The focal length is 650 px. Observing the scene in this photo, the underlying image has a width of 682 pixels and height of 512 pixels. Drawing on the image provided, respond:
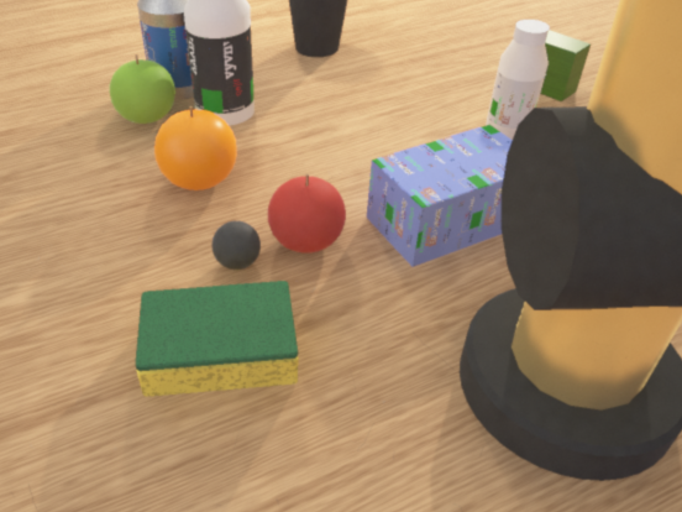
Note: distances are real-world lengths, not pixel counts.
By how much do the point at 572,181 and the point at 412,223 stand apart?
22.1cm

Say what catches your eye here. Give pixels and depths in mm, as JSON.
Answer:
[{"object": "sponge", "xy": [216, 339], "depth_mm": 432}, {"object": "bottle", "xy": [519, 77], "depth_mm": 643}, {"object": "cup", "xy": [318, 8], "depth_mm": 767}, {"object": "box", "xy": [440, 194], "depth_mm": 513}]

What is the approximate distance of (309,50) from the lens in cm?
81.2

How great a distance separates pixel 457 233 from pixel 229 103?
287mm

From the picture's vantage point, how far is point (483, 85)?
77.7 cm

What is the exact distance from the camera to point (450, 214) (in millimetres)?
524

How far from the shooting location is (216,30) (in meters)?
0.621

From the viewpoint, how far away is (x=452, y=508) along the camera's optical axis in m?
0.393

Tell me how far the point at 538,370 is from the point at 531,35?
34.9 cm

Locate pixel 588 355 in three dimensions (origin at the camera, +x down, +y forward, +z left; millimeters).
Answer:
(55, 380, -137)

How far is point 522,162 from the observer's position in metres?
0.367

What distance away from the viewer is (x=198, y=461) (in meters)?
0.403

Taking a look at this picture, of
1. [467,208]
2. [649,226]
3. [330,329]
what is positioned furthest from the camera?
[467,208]

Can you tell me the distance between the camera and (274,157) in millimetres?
652

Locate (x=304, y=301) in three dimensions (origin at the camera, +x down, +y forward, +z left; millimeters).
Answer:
(35, 509, 29)

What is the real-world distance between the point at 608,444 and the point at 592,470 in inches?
0.84

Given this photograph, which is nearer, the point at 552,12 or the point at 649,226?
the point at 649,226
